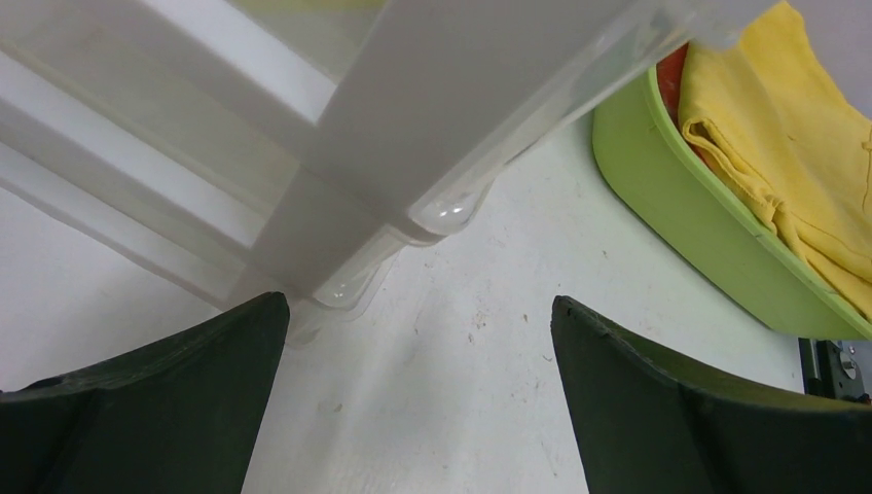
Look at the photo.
If you ran np.fliplr on the photo, which side would the smooth green plastic tray near 661,179 appear on, left or right?
left
Which half of the photo could be discarded by mistake without losing the part of the smooth green plastic tray near 661,179, left or right?
left
